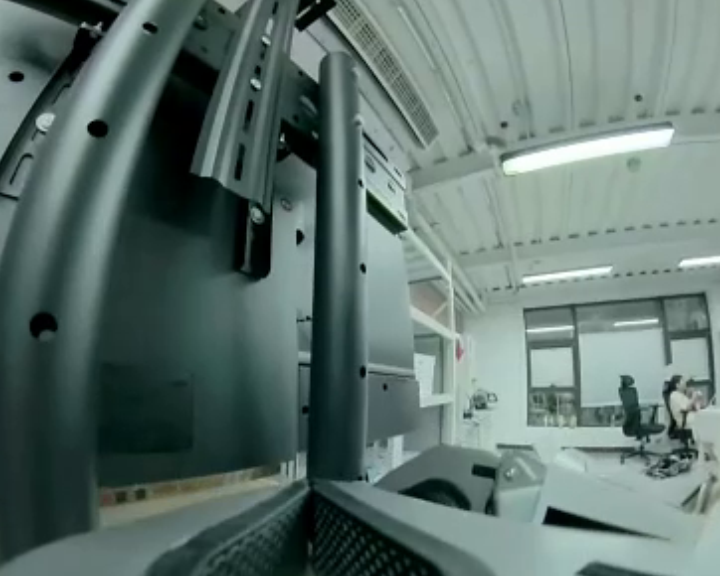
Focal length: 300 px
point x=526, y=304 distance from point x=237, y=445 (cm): 547.9
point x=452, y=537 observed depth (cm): 6.0
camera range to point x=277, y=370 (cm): 26.7
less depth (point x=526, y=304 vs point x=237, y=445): point x=237, y=445
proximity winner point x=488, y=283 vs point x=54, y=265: point x=54, y=265
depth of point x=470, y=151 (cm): 227.5
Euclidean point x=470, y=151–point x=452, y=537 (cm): 261.8
